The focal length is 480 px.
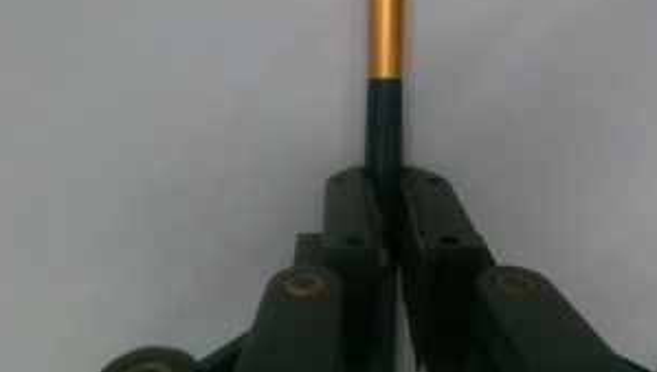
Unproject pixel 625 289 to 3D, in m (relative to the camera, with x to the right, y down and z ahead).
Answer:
(0.071, 0.025, 0.111)

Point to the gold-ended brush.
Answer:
(385,47)

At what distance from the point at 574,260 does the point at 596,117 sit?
0.109 feet

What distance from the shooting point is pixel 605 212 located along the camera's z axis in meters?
0.11

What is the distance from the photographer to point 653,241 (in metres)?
0.11

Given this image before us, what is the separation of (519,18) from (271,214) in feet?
0.23

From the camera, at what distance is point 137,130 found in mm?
103

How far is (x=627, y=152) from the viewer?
0.11 m

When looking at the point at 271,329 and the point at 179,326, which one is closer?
the point at 271,329

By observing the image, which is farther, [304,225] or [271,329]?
[304,225]

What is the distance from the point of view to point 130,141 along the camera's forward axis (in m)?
0.10

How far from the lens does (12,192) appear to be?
0.10 meters

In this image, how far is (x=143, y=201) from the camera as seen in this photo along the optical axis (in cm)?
10.6

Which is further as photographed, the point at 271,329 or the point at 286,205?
the point at 286,205

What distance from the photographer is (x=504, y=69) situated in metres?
0.10

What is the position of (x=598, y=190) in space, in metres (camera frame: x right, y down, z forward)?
(0.062, 0.001, 0.108)
